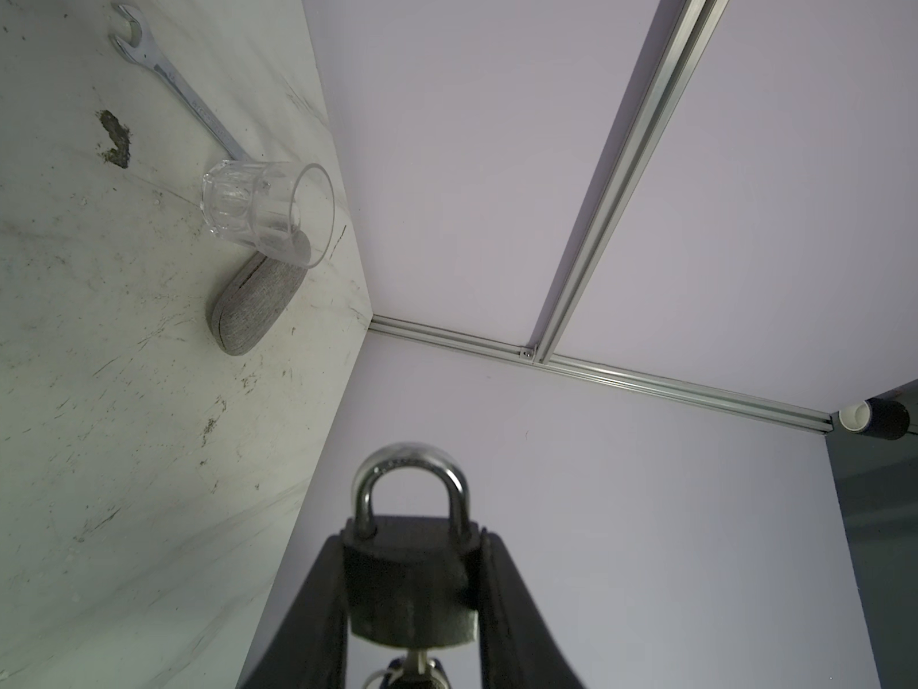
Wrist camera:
To put a marker next to the cup on the side farthest from the black padlock, should it go on the right or left of the cup in the photo?
=> left
Cropping steadily from the left border, which object starts losing pixels first: the black padlock or the cup?
=> the cup
If a lamp at the camera lit two equally pale objects, which would get less light, the black padlock or the cup?
=> the cup
Suppose a depth-based mist overlay is applied to the picture. Which of the black padlock or the cup would be hidden less by the mist?
=> the black padlock
